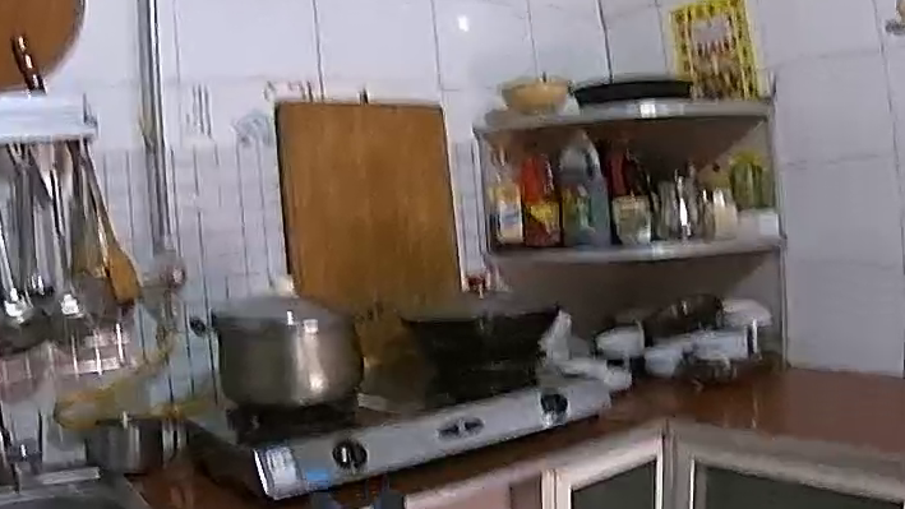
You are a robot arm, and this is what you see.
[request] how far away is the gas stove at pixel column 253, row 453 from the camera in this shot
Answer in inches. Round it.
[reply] 44 in
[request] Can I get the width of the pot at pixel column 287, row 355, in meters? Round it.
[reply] 0.23 m
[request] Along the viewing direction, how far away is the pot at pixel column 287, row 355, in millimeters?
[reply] 1258 mm
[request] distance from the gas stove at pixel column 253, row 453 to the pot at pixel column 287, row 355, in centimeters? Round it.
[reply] 20 cm
